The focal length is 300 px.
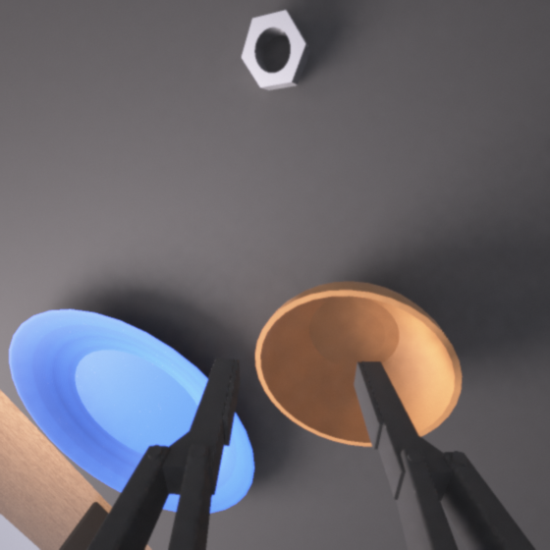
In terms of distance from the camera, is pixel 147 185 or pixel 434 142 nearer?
pixel 434 142

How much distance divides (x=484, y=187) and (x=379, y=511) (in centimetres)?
28.2

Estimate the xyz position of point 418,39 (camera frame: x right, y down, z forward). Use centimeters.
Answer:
(6.1, -10.0, 13.0)

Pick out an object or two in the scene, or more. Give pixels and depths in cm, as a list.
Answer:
- bowl (345, 336): 19.8 cm
- nut (258, 45): 13.8 cm
- plate (115, 398): 30.1 cm

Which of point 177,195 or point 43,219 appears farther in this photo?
point 43,219

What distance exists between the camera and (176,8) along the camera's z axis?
0.149 meters

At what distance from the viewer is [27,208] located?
23.1cm

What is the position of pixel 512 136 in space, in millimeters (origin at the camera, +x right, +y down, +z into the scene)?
(105, -61, 135)

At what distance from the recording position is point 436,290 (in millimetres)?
173

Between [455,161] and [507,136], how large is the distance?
21 millimetres

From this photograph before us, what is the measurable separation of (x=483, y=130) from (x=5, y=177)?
11.98 inches

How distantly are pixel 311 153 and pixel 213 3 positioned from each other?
0.269 feet

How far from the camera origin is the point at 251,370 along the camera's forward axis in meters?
0.240

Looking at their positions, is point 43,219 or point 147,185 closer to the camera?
point 147,185

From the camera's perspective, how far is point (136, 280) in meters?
0.232

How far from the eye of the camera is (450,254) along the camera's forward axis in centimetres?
16.3

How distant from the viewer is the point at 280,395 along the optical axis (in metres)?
0.189

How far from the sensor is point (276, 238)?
18.6 centimetres
